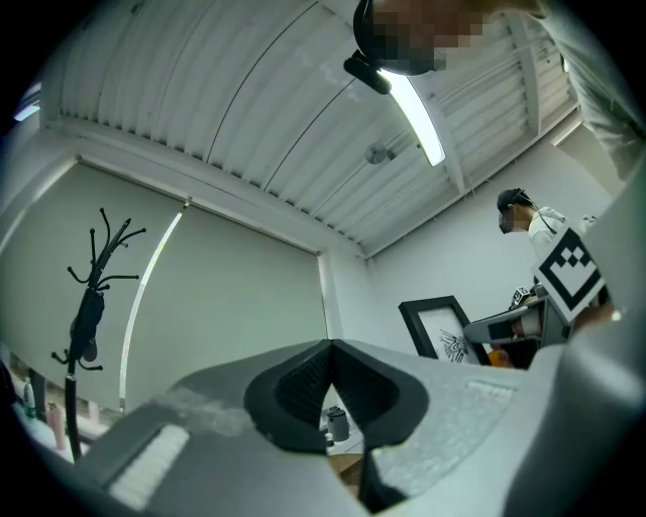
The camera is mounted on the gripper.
- farther object (the spot at pixel x=330, y=243 | the spot at pixel x=279, y=275): spot at pixel x=330, y=243
- farther object (the spot at pixel x=199, y=211 | the spot at pixel x=450, y=197): spot at pixel x=450, y=197
- farther object (the spot at pixel x=384, y=340 | the spot at pixel x=389, y=278): spot at pixel x=389, y=278
- the spot at pixel x=399, y=297 camera depth (metres): 2.09
- real distance the spot at pixel x=389, y=278 to the spot at pixel x=330, y=243 (metres): 1.08
- Euclidean distance the spot at pixel x=450, y=197 to the spot at pixel x=399, y=297 (metres): 1.64
- Distance (the spot at pixel x=279, y=275, the spot at pixel x=199, y=211) (metres): 1.09
